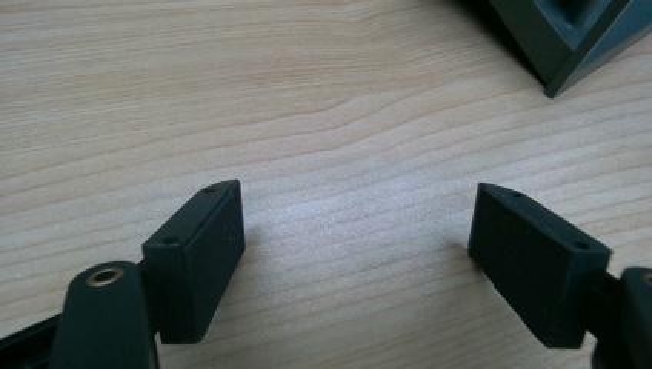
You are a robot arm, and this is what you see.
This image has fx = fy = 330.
farther from lens, the basket at (574,37) or the spot at pixel (591,292)	The basket at (574,37).
depth at the spot at pixel (537,77)	142 millimeters.
sensor-to-spot at pixel (538,297) distance	69 millimeters.
sensor-to-spot at pixel (392,97) distance	136 millimeters.
